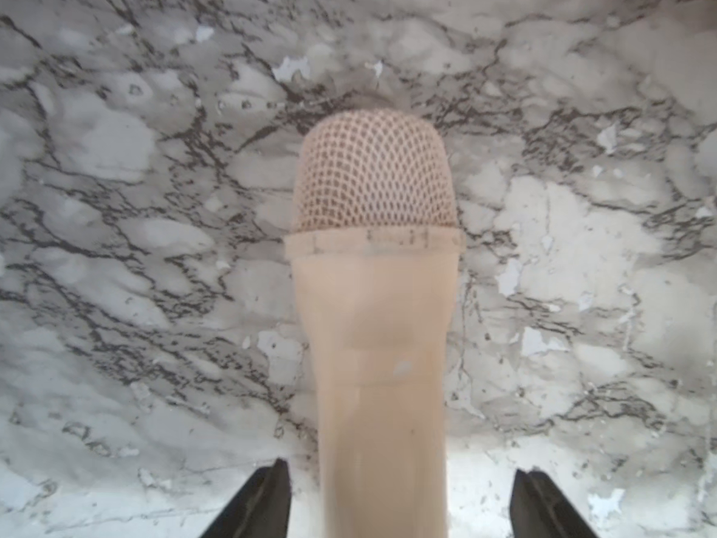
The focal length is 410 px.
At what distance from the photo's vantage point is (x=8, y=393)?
0.128 metres

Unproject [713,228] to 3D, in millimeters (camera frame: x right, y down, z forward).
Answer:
(143, -15, 150)

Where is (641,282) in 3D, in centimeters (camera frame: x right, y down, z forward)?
(10.8, 0.5, 14.6)

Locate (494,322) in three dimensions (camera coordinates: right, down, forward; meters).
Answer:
(0.049, 0.018, 0.140)

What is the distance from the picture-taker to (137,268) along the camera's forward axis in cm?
13.2

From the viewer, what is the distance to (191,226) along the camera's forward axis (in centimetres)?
13.4

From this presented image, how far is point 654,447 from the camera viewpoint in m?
0.143

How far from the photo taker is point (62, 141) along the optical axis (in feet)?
0.436

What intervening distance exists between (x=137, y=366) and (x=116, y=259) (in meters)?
0.031

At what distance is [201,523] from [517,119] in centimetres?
16.3

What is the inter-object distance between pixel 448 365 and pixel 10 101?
15.6cm

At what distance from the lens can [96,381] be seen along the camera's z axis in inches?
5.11

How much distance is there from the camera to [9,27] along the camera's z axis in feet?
0.438

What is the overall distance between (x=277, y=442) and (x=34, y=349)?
74mm

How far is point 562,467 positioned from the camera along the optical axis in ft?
0.457

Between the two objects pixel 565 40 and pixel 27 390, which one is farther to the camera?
pixel 565 40

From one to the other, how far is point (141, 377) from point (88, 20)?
4.14 inches

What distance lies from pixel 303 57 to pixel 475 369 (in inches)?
4.58

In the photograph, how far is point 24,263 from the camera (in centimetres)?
13.0
